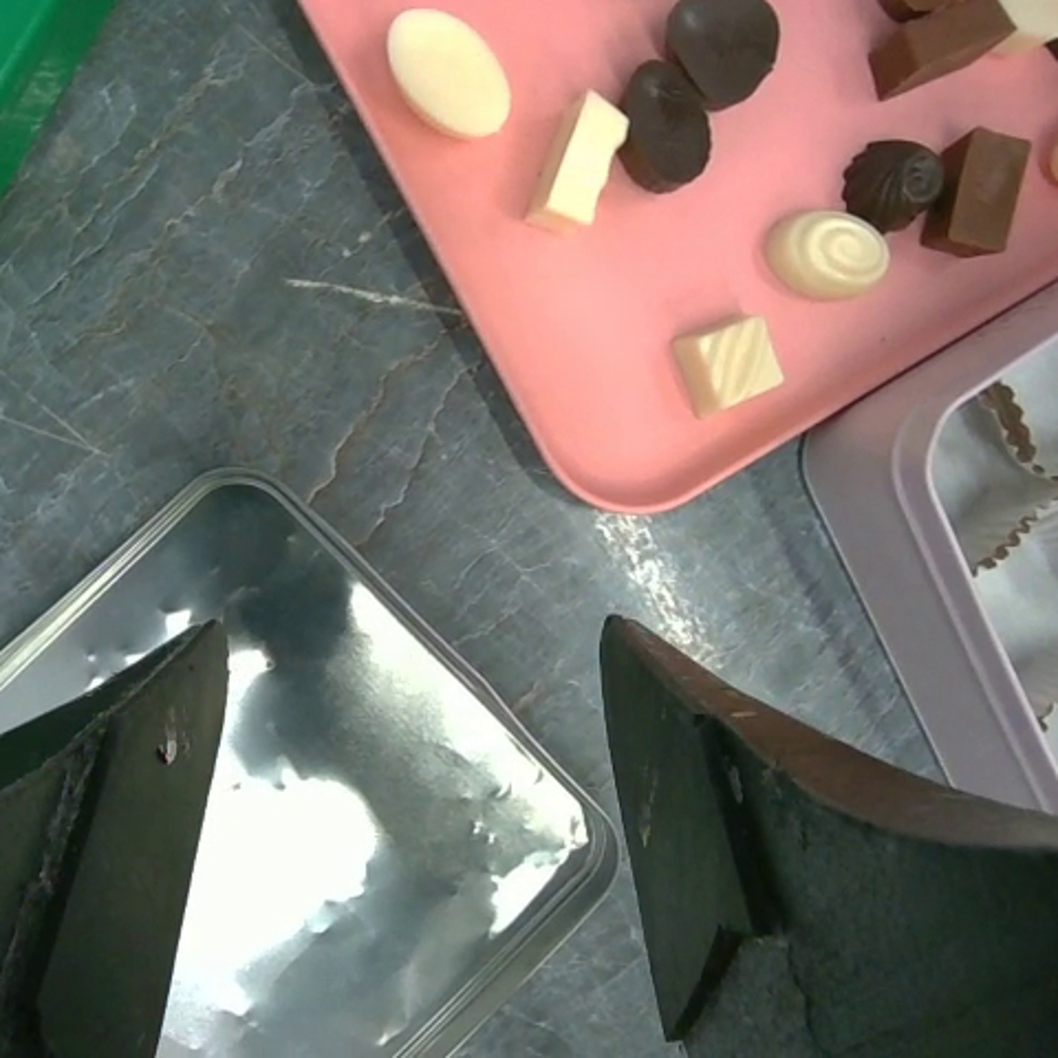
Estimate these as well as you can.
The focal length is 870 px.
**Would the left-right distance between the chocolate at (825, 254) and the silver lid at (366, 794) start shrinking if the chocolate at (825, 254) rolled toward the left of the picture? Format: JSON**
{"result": "yes"}

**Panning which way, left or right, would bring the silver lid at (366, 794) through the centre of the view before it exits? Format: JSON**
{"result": "left"}

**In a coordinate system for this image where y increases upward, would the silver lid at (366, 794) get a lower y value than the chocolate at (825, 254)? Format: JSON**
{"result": "yes"}

